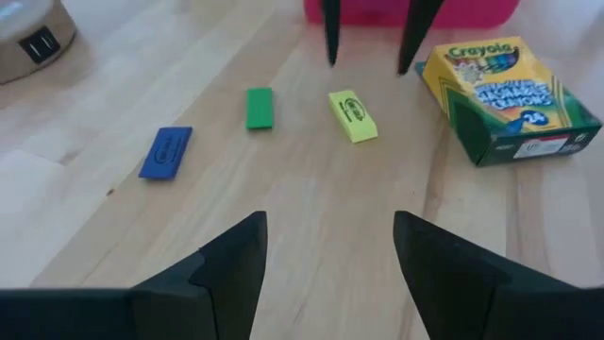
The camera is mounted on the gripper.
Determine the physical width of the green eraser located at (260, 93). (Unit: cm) 1.9 cm
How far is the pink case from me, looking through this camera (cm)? 29.0 cm
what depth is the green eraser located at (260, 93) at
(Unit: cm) 24.1 cm
